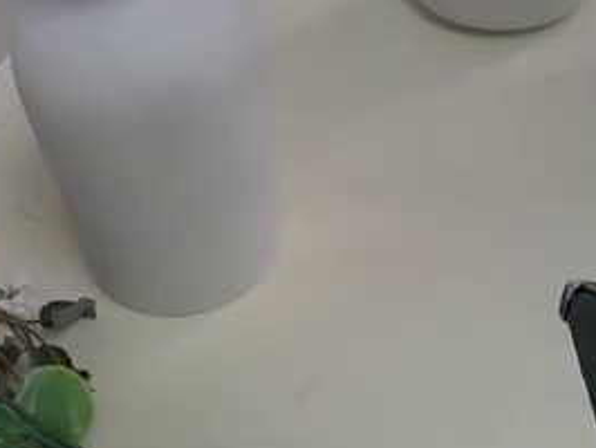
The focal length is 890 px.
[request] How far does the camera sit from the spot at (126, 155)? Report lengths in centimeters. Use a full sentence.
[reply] Measured from the camera, the spot at (126, 155) is 25.5cm away.
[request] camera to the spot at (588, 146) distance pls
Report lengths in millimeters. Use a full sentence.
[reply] Relative to the camera, the spot at (588, 146) sits at a depth of 352mm.
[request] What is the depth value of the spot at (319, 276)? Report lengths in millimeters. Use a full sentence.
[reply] The depth of the spot at (319, 276) is 322mm.
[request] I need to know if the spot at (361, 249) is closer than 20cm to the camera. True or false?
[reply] false
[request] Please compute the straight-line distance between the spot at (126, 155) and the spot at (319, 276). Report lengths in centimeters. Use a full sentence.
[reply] In the real scene, the spot at (126, 155) and the spot at (319, 276) are separated by 9.6cm, point to point.
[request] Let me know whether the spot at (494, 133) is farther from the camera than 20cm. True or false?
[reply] true
